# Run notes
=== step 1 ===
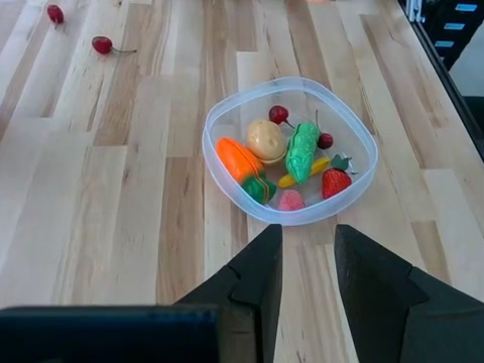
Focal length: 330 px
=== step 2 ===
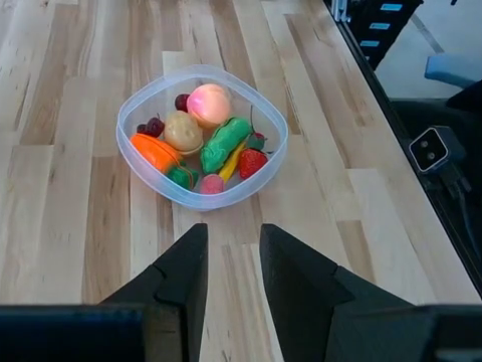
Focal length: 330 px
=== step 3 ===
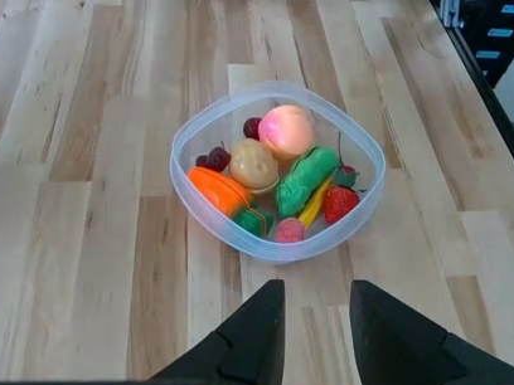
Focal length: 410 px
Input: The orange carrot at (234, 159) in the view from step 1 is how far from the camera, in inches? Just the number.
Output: 13.2
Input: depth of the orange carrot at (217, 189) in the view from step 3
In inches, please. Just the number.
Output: 13.5
